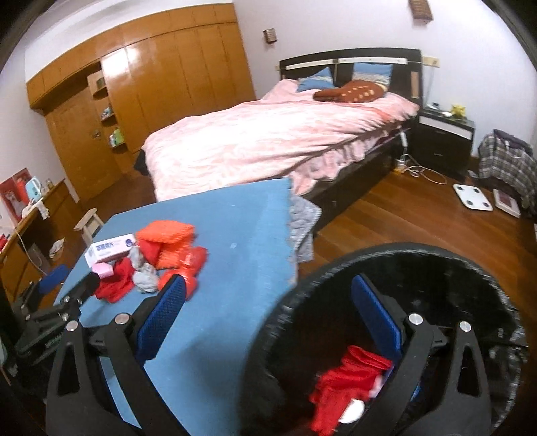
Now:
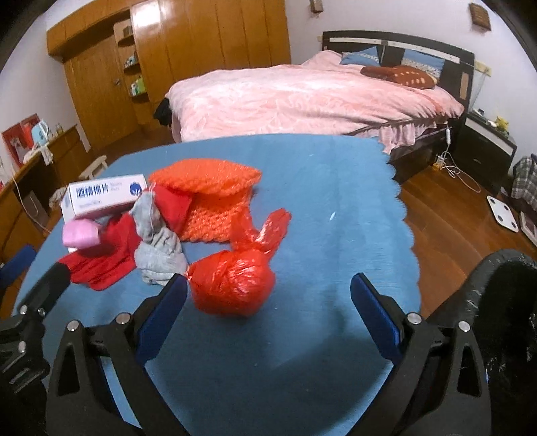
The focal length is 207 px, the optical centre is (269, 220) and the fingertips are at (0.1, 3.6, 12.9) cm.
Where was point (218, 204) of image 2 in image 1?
[172, 247]
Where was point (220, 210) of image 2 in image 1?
[173, 250]
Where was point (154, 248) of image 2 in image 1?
[142, 273]
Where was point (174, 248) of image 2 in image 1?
[152, 273]
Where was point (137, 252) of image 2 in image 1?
[133, 276]
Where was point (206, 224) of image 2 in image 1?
[167, 258]
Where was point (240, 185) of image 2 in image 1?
[181, 236]
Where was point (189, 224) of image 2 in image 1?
[159, 260]
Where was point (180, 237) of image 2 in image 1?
[155, 267]
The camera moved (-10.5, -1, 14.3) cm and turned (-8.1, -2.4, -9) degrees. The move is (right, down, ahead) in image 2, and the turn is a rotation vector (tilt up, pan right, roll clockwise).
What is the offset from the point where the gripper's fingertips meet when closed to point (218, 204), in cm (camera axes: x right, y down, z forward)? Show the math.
In image 1: (172, 247)
Lens distortion: too large to triangulate
Depth: about 18.7 cm
Right of the camera = (x - centre x) * depth / focal length = (218 - 269) * 18.7 / 207 = -4.6 cm
Down from the camera = (y - centre y) * depth / focal length = (204 - 220) * 18.7 / 207 = -1.4 cm
From the fingertips = (right, down, depth) - fingertips = (-4.6, -1.4, 18.7) - (0.1, 3.6, 12.9) = (-4.7, -5.0, 5.8) cm
Is that point where the fingertips would close? no
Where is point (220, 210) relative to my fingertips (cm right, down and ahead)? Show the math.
In image 1: (173, 250)
Lens distortion: too large to triangulate
Depth: about 18.6 cm
Right of the camera = (x - centre x) * depth / focal length = (220 - 269) * 18.6 / 207 = -4.4 cm
Down from the camera = (y - centre y) * depth / focal length = (210 - 220) * 18.6 / 207 = -0.9 cm
From the fingertips = (right, down, depth) - fingertips = (-4.4, -0.9, 18.6) - (0.1, 3.6, 12.9) = (-4.5, -4.5, 5.7) cm
Is that point where the fingertips would close? no
